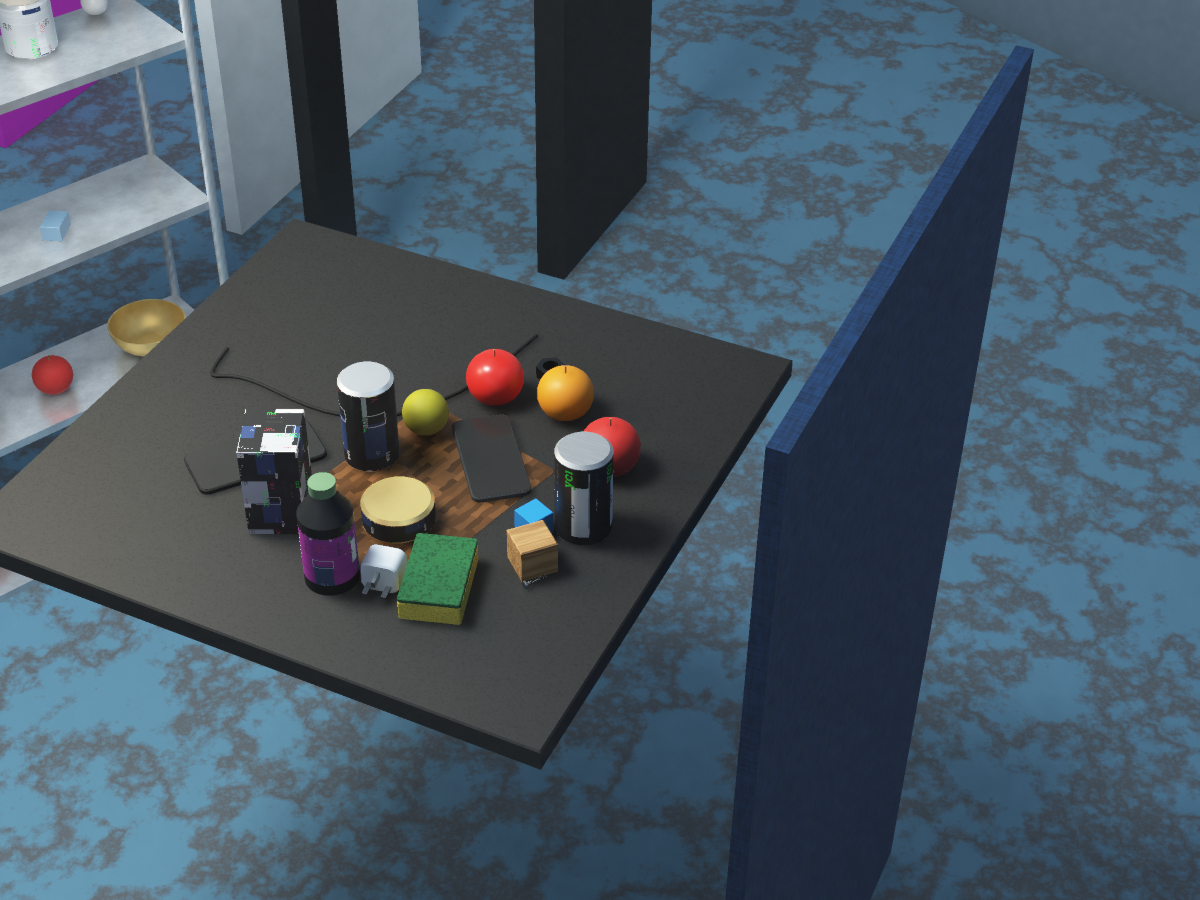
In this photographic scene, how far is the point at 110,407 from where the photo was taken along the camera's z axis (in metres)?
2.328

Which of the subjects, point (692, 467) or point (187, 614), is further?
point (692, 467)

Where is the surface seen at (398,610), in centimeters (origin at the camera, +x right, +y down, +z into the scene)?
(-21.9, 17.5, 204.5)

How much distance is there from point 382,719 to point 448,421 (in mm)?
965

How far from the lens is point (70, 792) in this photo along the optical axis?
300.4cm

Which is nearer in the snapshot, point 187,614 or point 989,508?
point 187,614

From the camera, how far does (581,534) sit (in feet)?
6.985

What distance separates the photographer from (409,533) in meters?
2.133

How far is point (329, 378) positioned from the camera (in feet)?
7.796

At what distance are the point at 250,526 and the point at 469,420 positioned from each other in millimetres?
311

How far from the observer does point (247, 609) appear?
2063 millimetres

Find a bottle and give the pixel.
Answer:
(327, 538)

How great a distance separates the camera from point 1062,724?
10.289ft

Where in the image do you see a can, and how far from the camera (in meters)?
[368, 416], 2.178 meters

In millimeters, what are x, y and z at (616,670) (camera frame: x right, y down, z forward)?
(28, 378, 3219)

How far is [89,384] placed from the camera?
3.290 meters

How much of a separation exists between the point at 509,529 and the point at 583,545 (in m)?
0.093

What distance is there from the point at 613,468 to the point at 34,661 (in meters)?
1.458

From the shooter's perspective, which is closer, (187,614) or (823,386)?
(823,386)
